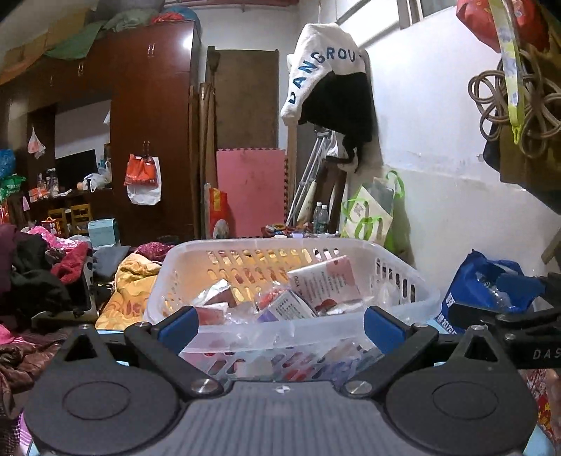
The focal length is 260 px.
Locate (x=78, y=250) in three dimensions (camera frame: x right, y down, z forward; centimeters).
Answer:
(-80.2, 0.6, 81.1)

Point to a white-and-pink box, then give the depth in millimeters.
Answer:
(324, 282), 284 millimeters

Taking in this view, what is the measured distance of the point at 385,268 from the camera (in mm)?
335

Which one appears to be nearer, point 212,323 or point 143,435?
point 143,435

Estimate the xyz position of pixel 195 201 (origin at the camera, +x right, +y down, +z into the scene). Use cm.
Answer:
(-78.8, -44.6, 231.3)

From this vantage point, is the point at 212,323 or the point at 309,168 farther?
the point at 309,168

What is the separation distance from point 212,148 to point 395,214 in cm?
199.7

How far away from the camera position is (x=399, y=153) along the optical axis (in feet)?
3.32

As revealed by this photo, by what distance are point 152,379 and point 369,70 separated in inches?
60.07

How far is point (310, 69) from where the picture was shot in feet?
3.15

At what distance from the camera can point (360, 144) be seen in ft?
4.33

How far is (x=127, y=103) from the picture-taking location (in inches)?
69.67

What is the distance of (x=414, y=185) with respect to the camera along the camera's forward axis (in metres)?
0.94

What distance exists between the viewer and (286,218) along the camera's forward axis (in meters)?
2.77

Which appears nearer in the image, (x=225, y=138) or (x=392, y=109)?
(x=392, y=109)

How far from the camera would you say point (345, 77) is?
109.5 cm

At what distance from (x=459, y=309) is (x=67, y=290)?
1027 mm

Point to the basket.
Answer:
(281, 277)

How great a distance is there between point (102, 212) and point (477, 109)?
2.77 meters
